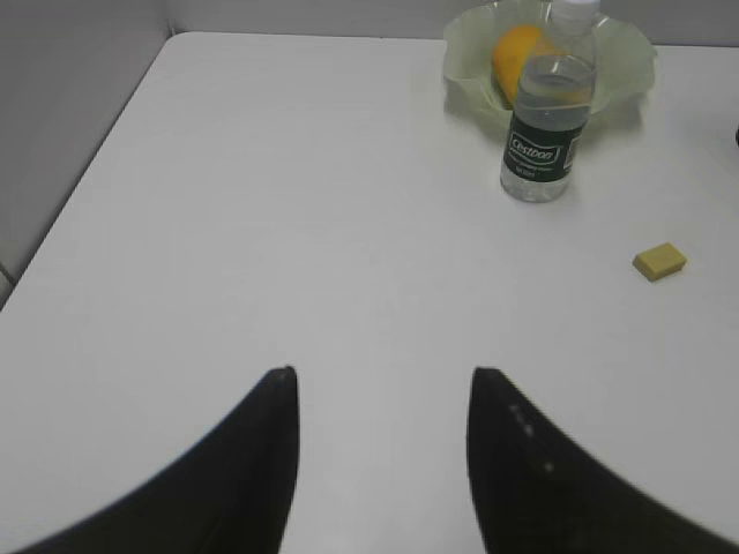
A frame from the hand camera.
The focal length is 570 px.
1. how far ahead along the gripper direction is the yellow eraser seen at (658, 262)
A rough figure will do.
12 in
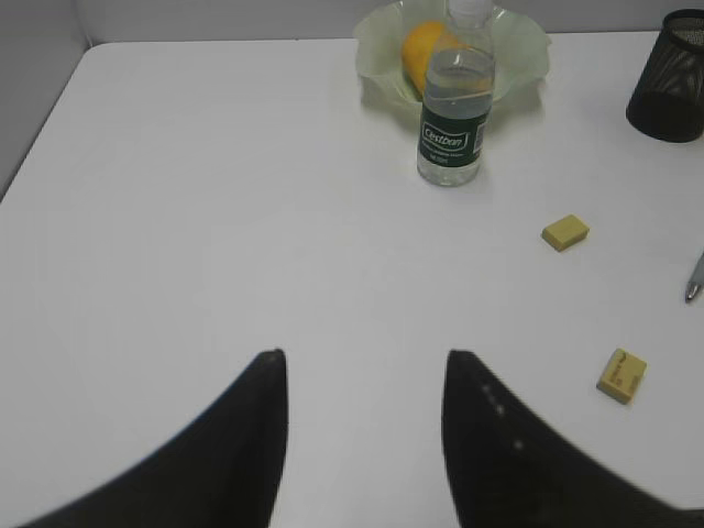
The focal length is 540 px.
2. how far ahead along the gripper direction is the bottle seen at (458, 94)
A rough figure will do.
14 in
